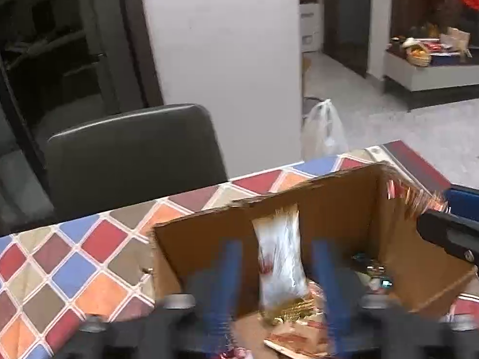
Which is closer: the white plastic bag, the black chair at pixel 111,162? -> black chair
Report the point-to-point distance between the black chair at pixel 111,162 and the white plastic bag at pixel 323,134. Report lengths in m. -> 1.157
